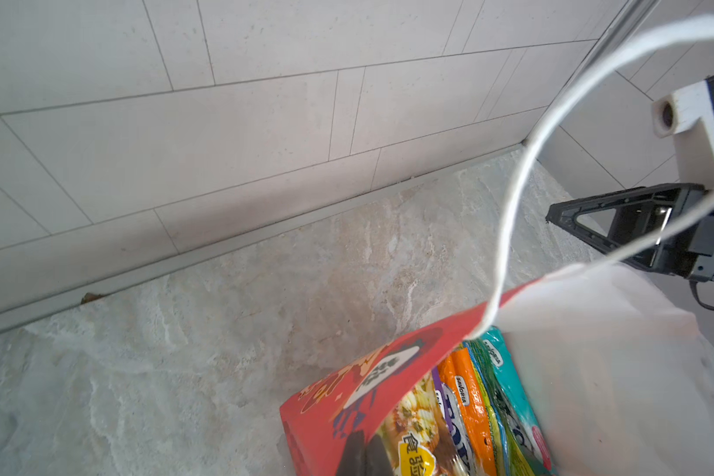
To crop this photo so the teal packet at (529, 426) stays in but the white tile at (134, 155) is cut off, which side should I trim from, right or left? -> Left
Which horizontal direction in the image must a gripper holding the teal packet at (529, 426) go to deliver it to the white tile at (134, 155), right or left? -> Left
